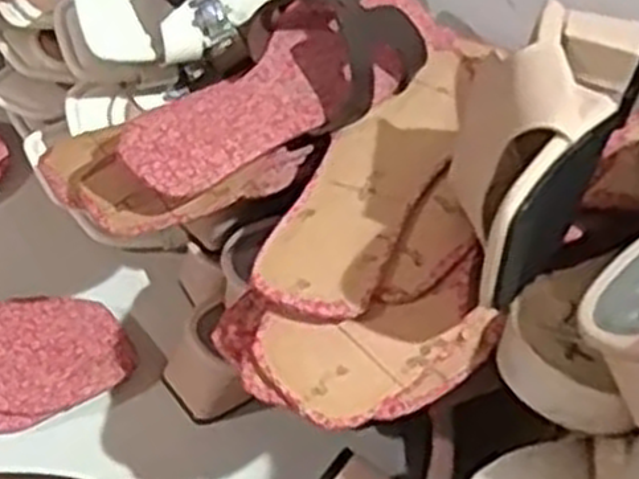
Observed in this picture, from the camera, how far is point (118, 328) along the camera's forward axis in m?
0.65

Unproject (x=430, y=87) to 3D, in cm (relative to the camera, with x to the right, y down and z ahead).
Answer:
(6.1, -9.1, 61.6)

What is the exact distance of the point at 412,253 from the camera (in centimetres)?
53.0

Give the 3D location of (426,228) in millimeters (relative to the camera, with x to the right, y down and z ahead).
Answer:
(50, -7, 541)

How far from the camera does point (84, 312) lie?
0.64 metres

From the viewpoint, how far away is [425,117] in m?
0.60

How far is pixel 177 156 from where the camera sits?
528 mm

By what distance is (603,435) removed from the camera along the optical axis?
51.7 centimetres

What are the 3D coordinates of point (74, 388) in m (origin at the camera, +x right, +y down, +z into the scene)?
(-0.154, 0.095, 0.609)

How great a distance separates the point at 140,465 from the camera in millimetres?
617

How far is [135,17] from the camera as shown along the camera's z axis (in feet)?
1.98

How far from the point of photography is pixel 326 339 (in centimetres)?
49.8
